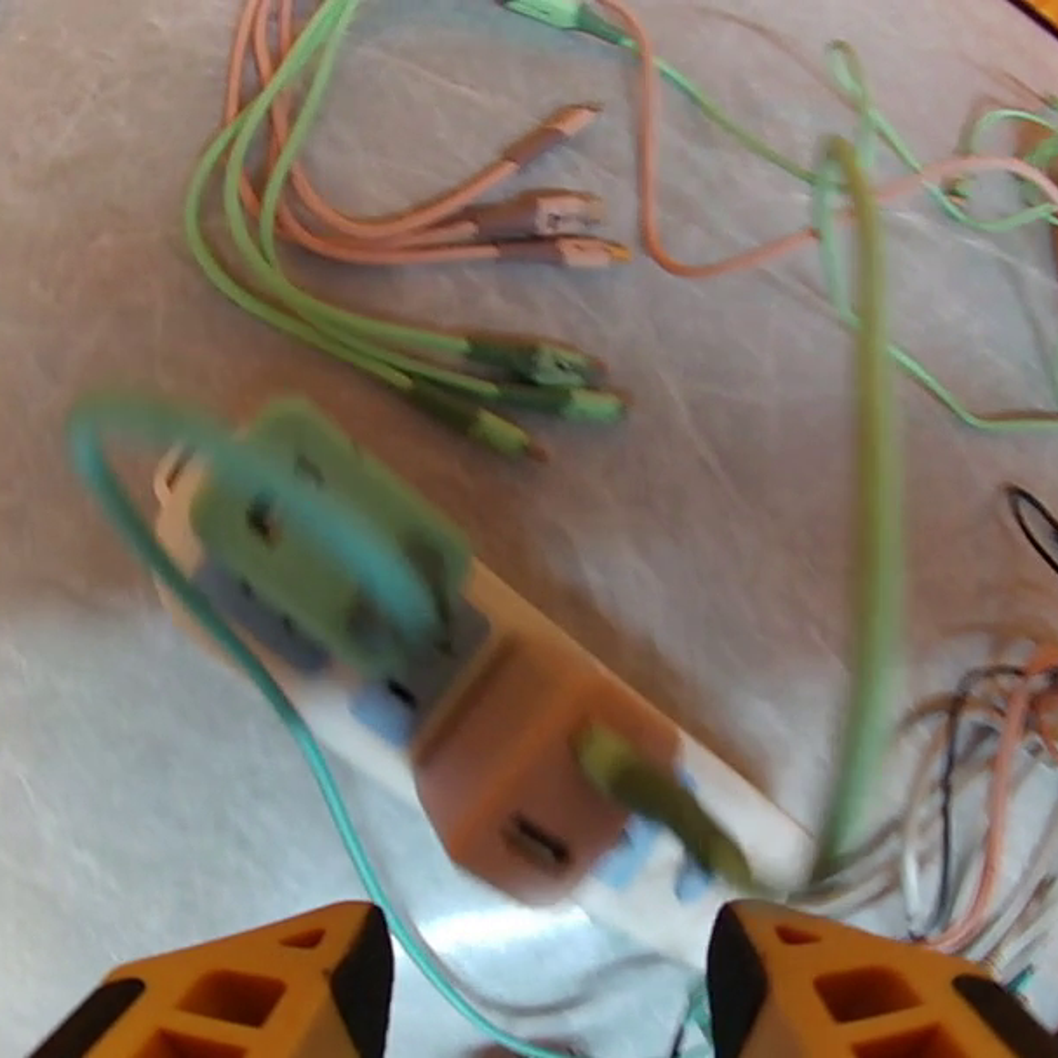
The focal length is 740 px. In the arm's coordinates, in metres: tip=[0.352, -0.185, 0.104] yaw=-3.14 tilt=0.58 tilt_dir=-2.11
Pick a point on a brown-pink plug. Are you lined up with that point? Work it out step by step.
Brown-pink plug: at (510, 773)
Spot straight below the gripper: (511, 861)
Offset right in the image ≈ 0.000 m
Offset up in the image ≈ 0.015 m
Image right, in the arm's axes = (cos(yaw), sin(yaw)) = (cos(-3.14), sin(-3.14)) = (-1.000, -0.002)
Image up, in the arm's axes = (-sin(yaw), cos(yaw)) = (0.002, -1.000)
Move = offset right * image right + offset up * image up = 0.000 * (-1.000, -0.002) + 0.015 * (0.002, -1.000) = (0.000, -0.015) m
Target = tip + move = (0.352, -0.185) + (0.000, -0.015) = (0.352, -0.200) m
Distance to move = sqrt(0.000^2 + (-0.015)^2) = 0.015 m
Lined up (within 0.02 m)? 0.015 < 0.02, so yes
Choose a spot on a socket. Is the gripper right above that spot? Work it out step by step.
Socket: at (361, 733)
Spot straight below the gripper: (511, 861)
Offset right in the image ≈ -0.019 m
Offset up in the image ≈ 0.012 m
Image right, in the arm's axes = (cos(yaw), sin(yaw)) = (cos(-3.14), sin(-3.14)) = (-1.000, -0.002)
Image up, in the arm's axes = (-sin(yaw), cos(yaw)) = (0.002, -1.000)
Move = offset right * image right + offset up * image up = -0.019 * (-1.000, -0.002) + 0.012 * (0.002, -1.000) = (0.019, -0.012) m
Target = tip + move = (0.352, -0.185) + (0.019, -0.012) = (0.371, -0.197) m
Distance to move = sqrt(0.019^2 + (-0.012)^2) = 0.022 m
Lined up (within 0.02 m)? 0.022 >= 0.02, so no
